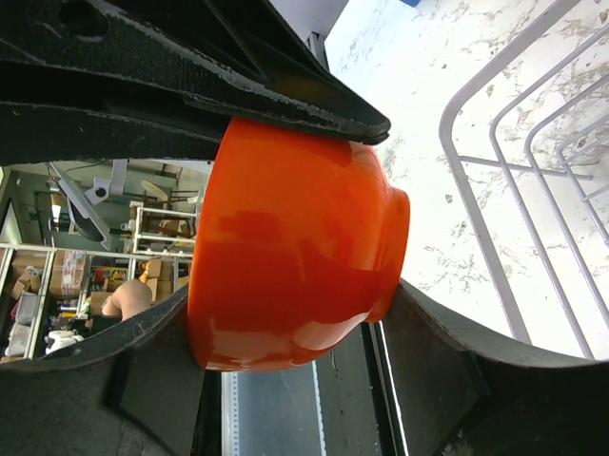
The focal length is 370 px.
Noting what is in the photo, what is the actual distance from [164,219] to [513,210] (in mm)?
4500

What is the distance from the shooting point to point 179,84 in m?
0.09

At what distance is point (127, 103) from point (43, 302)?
4.23 m

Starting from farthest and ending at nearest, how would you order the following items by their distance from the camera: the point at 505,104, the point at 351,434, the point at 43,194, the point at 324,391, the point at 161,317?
the point at 43,194
the point at 324,391
the point at 351,434
the point at 505,104
the point at 161,317

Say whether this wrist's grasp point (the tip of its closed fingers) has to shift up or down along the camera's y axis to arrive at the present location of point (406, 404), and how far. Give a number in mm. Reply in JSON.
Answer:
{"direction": "down", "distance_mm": 31}

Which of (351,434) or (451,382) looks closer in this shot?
(451,382)

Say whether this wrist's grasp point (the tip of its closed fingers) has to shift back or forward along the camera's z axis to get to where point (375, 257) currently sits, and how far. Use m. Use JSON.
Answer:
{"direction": "back", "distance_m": 0.037}

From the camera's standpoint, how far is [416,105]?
0.42 m

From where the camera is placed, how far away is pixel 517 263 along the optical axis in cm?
29.5

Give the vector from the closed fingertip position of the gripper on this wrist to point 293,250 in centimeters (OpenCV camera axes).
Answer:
(-0.1, -1.5, -4.8)

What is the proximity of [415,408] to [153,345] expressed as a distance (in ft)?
0.23

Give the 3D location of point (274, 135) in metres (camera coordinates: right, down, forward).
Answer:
(-0.008, -0.026, 0.105)

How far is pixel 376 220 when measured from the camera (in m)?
0.11

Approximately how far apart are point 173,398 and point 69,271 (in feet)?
13.54

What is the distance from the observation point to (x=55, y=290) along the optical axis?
11.516ft

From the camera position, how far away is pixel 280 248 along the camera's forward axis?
0.10 meters

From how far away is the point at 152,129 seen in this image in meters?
0.10

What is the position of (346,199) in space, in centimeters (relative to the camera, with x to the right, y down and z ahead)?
(1.3, -0.9, 10.7)

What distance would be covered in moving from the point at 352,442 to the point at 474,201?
1.177 feet

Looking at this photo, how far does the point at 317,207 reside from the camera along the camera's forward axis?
10.3 cm

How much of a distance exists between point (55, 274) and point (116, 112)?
13.638 feet

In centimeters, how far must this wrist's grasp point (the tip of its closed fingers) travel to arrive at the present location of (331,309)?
4.2

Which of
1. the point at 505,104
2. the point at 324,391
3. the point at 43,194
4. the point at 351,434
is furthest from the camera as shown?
the point at 43,194

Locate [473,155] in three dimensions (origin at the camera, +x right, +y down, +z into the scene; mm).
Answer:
(159, -69, 346)

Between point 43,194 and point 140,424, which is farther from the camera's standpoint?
point 43,194

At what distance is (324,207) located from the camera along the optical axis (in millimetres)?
104
